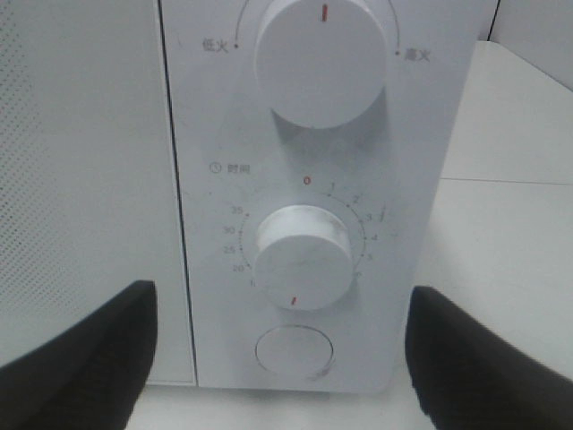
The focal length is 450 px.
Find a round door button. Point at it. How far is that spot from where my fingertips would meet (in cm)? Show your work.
Where the fingertips would meet: at (287, 315), depth ≈ 12.0 cm
Round door button: at (295, 350), depth ≈ 20.4 cm
Ahead = object depth - fingertip depth = 20.4 - 12.0 = 8.4 cm
Right of the fingertips ≈ 0.4 cm
Down from the fingertips ≈ 3.7 cm
Distance = √(ahead² + right² + down²) = √(8.4² + 0.4² + 3.7²) = 9.2 cm
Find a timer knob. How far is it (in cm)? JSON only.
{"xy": [303, 256], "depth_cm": 15.5}
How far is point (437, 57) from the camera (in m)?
0.137
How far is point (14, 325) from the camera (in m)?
0.200
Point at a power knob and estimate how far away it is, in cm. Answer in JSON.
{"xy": [322, 58], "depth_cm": 12.2}
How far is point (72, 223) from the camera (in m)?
0.171
